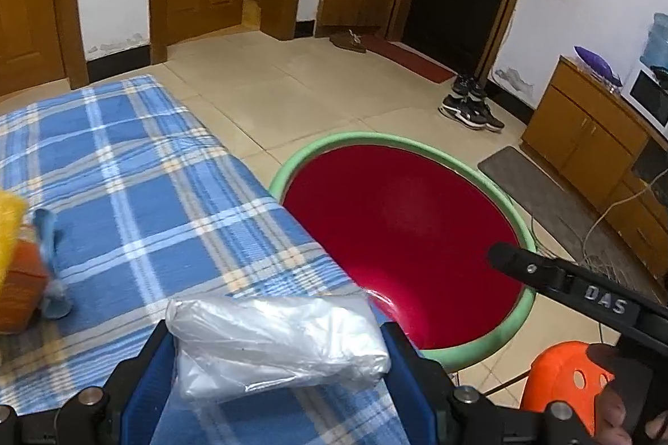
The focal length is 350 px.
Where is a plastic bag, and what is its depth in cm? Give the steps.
Pixel: (238, 347)
Edges: (273, 297), (282, 387)
Apparent size = √((282 − 273)² + (387 − 297)²) = 90 px
Physical size ≈ 2.9 cm
Depth = focal length × physical size ÷ apparent size = 350 × 2.9 ÷ 90 = 11.3 cm
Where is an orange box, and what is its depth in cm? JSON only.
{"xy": [27, 276], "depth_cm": 13.8}
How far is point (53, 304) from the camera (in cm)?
15.9
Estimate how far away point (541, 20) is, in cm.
137.4
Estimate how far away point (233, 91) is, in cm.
146.8
